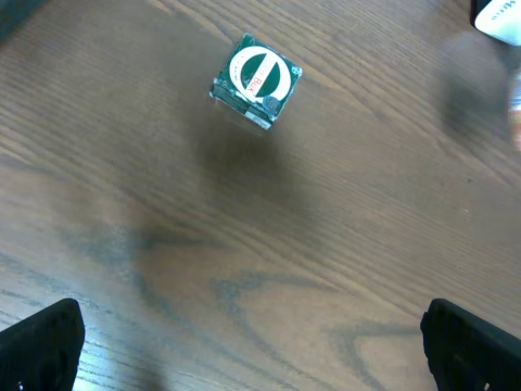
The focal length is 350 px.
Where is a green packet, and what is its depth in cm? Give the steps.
Location: (255, 80)
Endpoints: (238, 111), (276, 51)
Size in pixels = sqrt((276 - 238)^2 + (111 - 51)^2) = 71 px
Physical size ≈ 6.4 cm
Distance = focal length * physical size / size in pixels = 350 * 6.4 / 71 = 31.5 cm
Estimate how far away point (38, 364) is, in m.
0.081
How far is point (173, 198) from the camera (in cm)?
28.4
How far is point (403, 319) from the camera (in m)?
0.319
